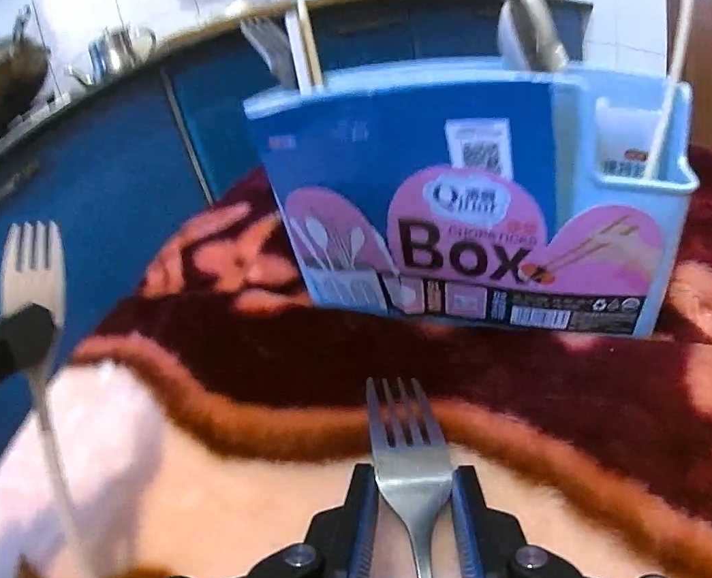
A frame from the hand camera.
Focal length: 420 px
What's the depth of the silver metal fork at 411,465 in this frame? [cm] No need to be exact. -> Approx. 12cm.
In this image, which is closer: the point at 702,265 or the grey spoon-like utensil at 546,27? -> The grey spoon-like utensil at 546,27.
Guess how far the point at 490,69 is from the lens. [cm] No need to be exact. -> Approx. 17cm.
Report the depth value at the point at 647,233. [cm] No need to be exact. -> Approx. 13cm.
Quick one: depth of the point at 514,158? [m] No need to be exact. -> Approx. 0.13m.
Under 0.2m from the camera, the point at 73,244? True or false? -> False.
